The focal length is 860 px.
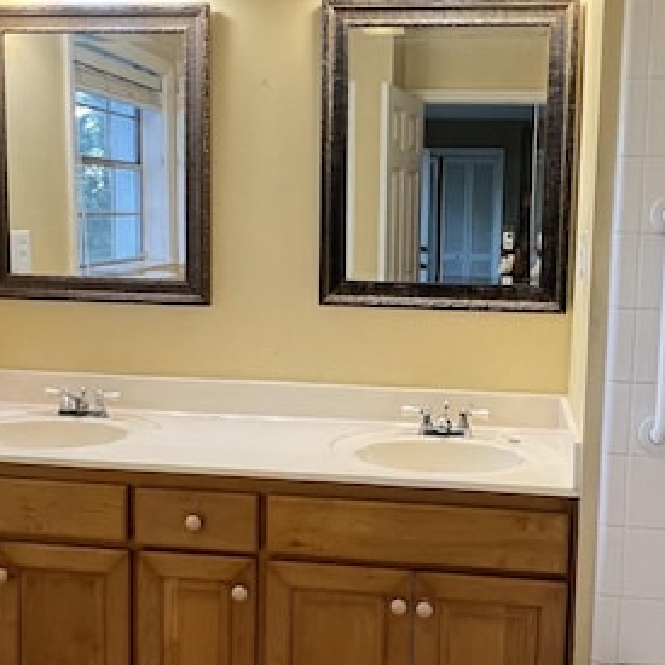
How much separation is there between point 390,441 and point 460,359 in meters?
0.31

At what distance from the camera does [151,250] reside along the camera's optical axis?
8.03ft

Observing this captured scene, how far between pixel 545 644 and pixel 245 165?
1.42 metres

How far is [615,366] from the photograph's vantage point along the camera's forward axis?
1.70m

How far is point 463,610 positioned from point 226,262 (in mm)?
1122

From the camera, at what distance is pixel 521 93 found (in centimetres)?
219

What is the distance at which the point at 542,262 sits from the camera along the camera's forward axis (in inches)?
87.5

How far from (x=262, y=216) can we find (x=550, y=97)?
0.82 m

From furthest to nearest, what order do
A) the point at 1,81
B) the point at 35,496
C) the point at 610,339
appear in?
1. the point at 1,81
2. the point at 35,496
3. the point at 610,339

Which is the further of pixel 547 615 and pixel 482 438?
pixel 482 438

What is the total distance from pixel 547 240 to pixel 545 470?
63 centimetres

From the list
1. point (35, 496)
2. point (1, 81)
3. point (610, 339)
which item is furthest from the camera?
point (1, 81)

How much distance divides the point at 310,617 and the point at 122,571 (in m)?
0.45

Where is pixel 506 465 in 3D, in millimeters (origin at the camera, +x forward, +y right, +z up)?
(2074, 428, -323)

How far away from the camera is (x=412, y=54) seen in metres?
2.23

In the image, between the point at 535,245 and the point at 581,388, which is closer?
the point at 581,388

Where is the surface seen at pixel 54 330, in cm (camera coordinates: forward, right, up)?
(254, -79, 1)

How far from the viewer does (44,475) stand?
204 cm

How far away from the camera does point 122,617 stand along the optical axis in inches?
81.0

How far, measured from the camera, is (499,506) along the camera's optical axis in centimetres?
184

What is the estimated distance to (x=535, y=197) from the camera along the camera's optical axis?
7.23 feet

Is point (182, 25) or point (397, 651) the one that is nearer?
point (397, 651)

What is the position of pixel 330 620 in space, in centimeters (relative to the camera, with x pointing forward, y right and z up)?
(195, 0, -65)
